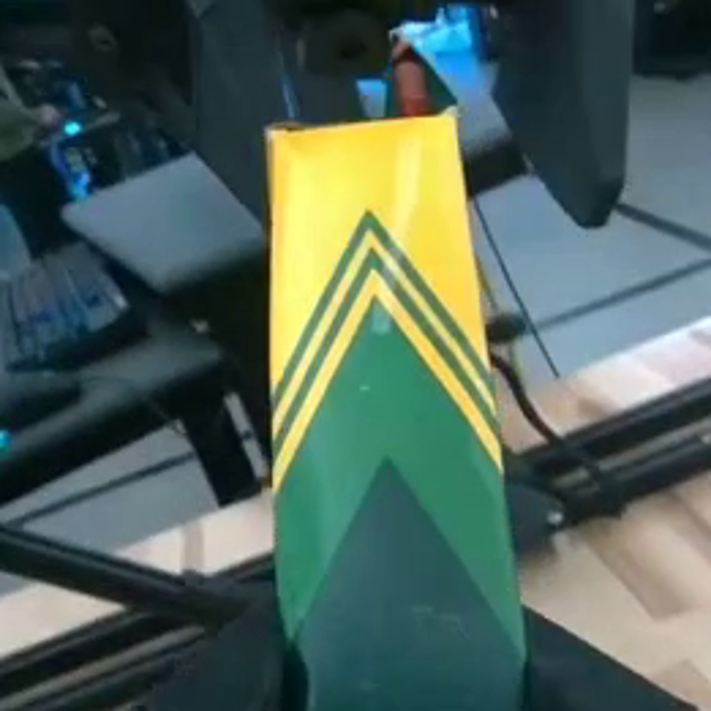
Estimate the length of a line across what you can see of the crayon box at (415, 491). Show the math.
Real span ≈ 2.5 cm
Edge pixels: (273, 495), (504, 489)
Span in pixels = √((504 − 273)² + (495 − 489)²) = 231 px
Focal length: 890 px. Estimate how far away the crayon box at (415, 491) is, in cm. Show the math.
Distance from the camera = focal length × real span / span in pixels = 890 × 2.5 / 231 = 9.6 cm
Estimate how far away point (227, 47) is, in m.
0.145
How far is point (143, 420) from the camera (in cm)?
83.0
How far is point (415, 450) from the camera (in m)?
0.096
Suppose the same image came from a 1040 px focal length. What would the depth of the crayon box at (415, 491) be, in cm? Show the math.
Distance from the camera = focal length × real span / span in pixels = 1040 × 2.5 / 231 = 11.3 cm
